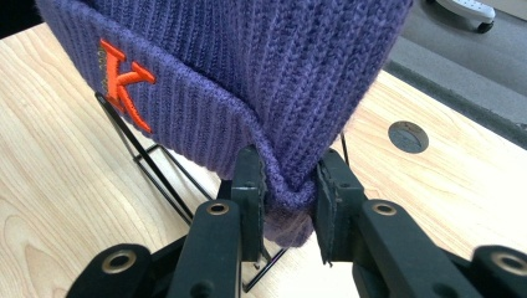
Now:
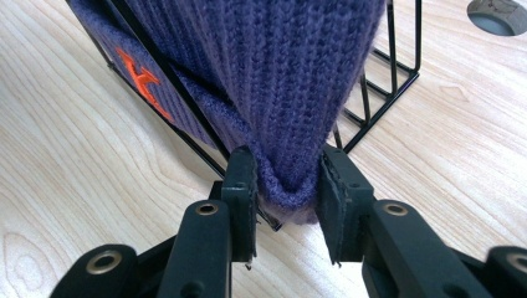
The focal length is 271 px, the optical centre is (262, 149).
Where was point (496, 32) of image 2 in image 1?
[406, 148]
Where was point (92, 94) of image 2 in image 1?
[120, 182]
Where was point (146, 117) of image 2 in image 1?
[159, 202]
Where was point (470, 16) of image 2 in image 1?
[390, 136]
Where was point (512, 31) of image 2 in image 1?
[415, 149]
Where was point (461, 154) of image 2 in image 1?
hidden
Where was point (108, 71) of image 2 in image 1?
[132, 163]
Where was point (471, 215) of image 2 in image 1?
hidden
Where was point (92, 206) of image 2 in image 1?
hidden
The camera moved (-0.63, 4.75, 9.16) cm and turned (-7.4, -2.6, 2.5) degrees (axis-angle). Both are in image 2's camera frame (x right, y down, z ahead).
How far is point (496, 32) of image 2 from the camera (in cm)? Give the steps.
Match in image 1: (406, 148)
Lens distortion: small
Without the rotation = (406, 148) rotated by (7.4, 2.6, -2.5) degrees = (423, 105)
Shift in x = 423 - 496 = -73 px
Pixels from centre = 423 - 262 = 161 px
Depth = (focal length × move right - pixels from centre × move ahead) / shift = (271 × (-0.63) - 161 × 9.16) / (-73) = (-170.73 - 1474.76) / (-73) = -1645.49 / (-73) = 22.5 cm
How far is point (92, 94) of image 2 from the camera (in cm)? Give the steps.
Match in image 1: (120, 182)
Lens distortion: small
Without the rotation = (120, 182) rotated by (7.4, 2.6, -2.5) degrees = (137, 152)
Shift in y = 152 - 94 = 58 px
Pixels from centre = 152 - 149 = 3 px
Depth = (focal length × move down - pixels from centre × move ahead) / shift = (271 × 4.75 - 3 × 9.16) / 58 = (1287.25 - 27.48) / 58 = 1259.77 / 58 = 21.7 cm
